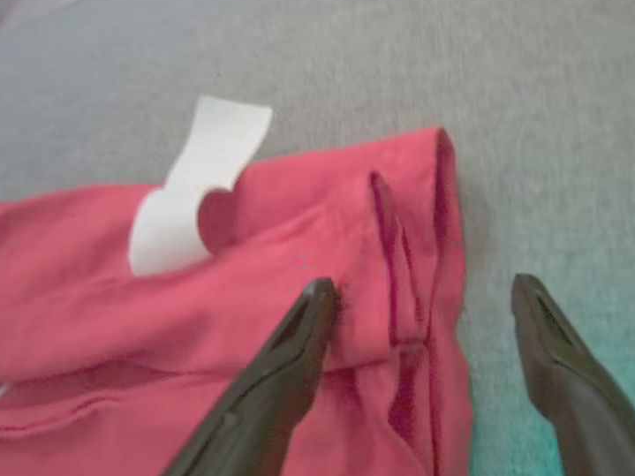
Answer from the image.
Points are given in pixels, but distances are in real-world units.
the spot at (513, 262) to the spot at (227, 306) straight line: 77 mm
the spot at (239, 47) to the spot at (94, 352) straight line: 143 mm
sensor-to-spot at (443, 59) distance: 152 mm
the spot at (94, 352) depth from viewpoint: 141 mm
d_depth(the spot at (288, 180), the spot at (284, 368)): 53 mm
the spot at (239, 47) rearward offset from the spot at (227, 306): 89 mm
